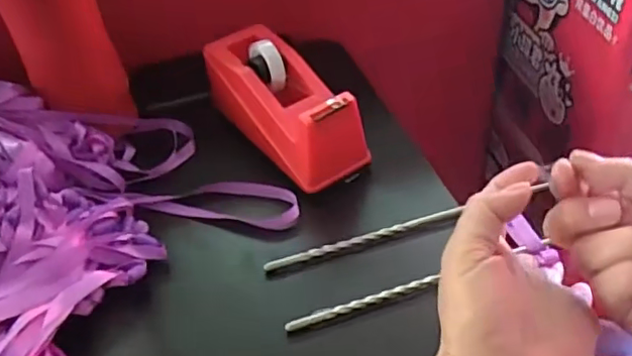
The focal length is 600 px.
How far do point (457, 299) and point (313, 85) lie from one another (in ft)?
0.78

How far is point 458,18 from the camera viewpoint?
3.933 ft

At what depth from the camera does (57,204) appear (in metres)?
0.40

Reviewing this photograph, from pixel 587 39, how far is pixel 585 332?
1.157ft

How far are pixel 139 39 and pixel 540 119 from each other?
714mm

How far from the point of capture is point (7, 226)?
0.39 meters

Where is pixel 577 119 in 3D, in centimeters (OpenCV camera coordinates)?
(26.1, -5.8, 59.6)

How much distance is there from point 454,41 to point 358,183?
0.82m

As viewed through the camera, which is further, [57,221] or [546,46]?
[546,46]

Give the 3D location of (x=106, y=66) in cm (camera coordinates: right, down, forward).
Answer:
(-17.8, -9.5, 51.0)

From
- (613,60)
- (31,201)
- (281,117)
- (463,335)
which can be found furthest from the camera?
(613,60)

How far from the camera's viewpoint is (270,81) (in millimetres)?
470

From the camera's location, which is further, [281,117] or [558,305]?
[281,117]

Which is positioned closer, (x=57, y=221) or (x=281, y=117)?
(x=57, y=221)

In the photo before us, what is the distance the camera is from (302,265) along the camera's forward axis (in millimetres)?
415

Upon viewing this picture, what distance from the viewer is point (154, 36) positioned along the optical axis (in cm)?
108.3

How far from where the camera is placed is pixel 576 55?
22.88 inches

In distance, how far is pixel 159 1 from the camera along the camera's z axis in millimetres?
1080

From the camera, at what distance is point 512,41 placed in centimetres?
72.0

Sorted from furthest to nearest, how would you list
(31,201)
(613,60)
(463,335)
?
(613,60), (31,201), (463,335)

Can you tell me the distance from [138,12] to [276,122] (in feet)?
2.35

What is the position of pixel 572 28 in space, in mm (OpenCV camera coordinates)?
(249, -145, 581)

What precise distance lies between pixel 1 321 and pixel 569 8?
0.55m
